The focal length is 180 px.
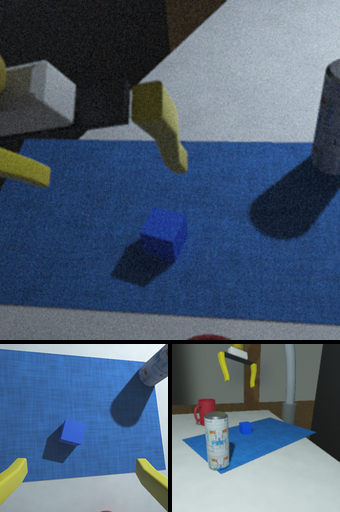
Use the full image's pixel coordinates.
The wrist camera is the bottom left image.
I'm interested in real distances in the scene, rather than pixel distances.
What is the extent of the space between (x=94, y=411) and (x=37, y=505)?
20.5cm

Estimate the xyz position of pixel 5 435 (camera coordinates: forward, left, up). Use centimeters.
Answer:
(32.8, 13.9, -1.4)

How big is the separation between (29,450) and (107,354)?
10.52 inches

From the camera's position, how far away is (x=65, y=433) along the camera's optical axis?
318 millimetres

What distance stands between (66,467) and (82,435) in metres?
0.069

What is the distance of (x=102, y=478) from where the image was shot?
14.12 inches

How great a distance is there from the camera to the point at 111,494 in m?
0.357

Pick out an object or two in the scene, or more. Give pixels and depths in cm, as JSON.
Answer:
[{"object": "block", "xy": [72, 433], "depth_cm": 32.2}]

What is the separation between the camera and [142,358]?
438mm

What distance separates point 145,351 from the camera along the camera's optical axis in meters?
0.444

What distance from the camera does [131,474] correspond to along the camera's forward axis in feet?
1.232

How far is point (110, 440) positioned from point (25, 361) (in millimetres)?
230

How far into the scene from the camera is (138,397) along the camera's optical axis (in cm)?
41.3

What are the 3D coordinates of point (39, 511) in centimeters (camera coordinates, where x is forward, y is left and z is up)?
(32.0, 7.7, -14.6)

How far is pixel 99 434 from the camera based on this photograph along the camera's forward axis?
1.224 feet
